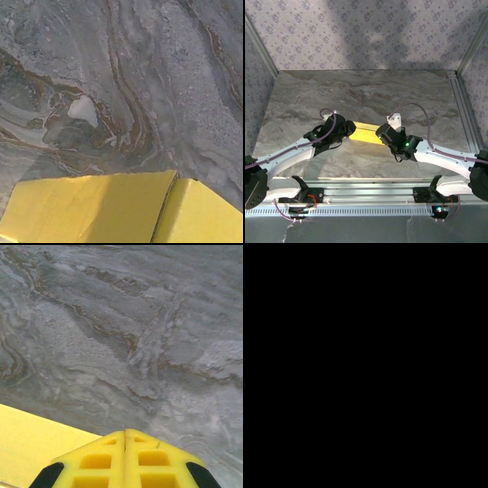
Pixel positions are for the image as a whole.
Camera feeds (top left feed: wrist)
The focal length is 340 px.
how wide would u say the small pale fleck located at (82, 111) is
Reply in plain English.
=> Maybe 1.6 centimeters.
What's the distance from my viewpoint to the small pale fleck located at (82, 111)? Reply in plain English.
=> Close to 21.6 centimeters.
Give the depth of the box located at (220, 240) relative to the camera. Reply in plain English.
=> The depth is 9.7 centimeters.
